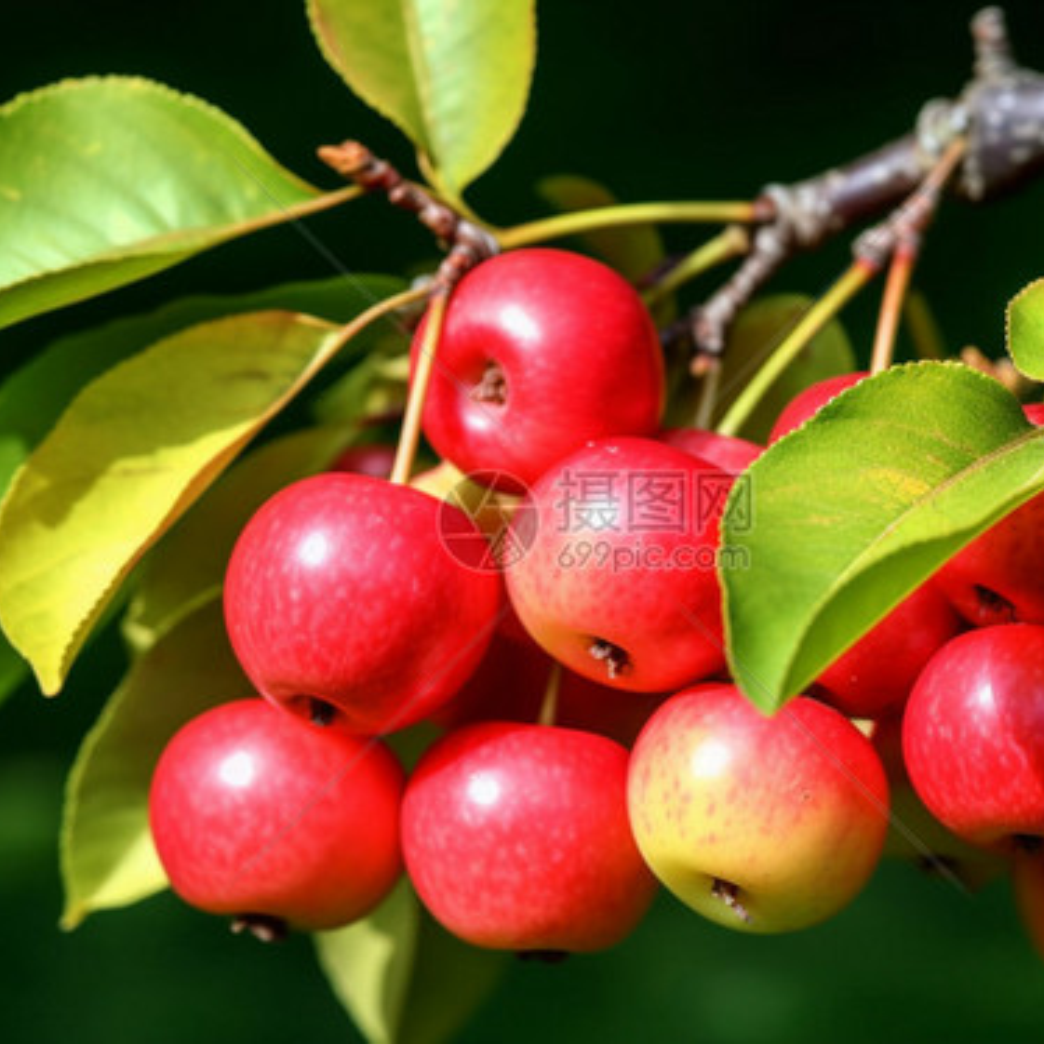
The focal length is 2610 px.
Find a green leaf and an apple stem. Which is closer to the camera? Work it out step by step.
Green leaf: at (135, 470), depth: about 29.3 cm
Apple stem: at (626, 219), depth: about 32.7 cm
Compare the depths: 29.3 < 32.7
Answer: green leaf
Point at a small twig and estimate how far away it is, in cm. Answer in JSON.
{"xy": [420, 205], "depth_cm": 30.5}
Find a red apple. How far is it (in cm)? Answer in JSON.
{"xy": [361, 601], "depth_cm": 27.5}
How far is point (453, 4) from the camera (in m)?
0.319
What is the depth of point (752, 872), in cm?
27.2
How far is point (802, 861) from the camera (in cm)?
27.1
